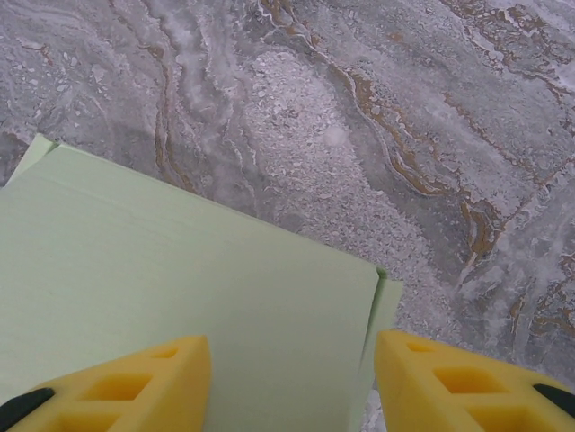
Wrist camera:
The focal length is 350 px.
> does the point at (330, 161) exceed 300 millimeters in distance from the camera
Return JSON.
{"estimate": false}
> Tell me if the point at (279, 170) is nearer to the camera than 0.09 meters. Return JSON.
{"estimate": false}
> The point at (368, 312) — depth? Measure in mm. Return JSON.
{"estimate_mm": 123}
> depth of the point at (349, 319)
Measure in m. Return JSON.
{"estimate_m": 0.120}
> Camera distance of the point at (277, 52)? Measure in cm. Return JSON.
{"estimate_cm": 20.3}
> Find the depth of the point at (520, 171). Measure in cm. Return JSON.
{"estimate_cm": 19.4}
